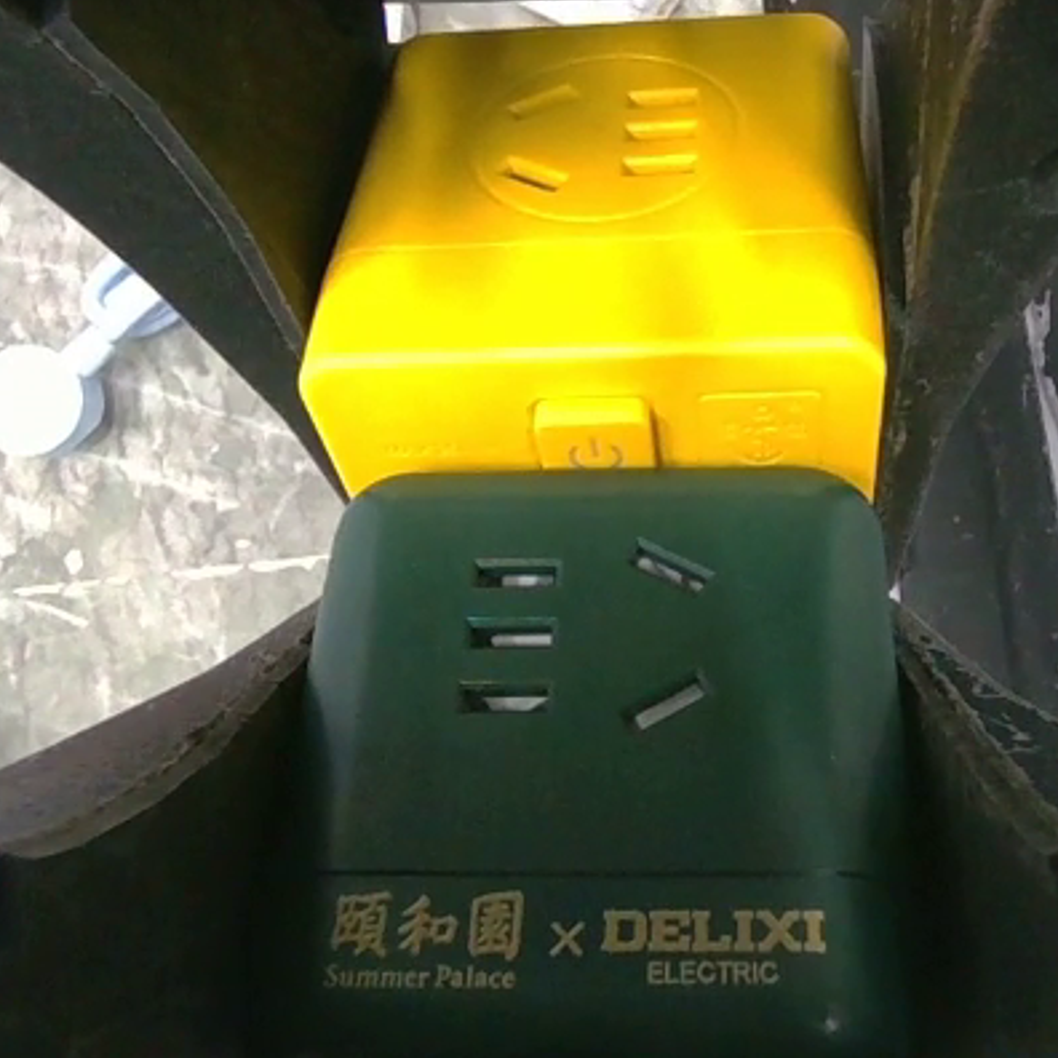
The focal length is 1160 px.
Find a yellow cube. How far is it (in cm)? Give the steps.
Location: (602, 308)
Edge pixels: (335, 255), (874, 255)
Apparent size = 874 - 335 = 539 px
True size ≈ 5.6 cm
Depth = focal length × true size / apparent size = 1160 × 5.6 / 539 = 12.1 cm
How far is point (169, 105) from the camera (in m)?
0.094
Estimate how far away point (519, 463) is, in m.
0.121
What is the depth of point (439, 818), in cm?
9.7
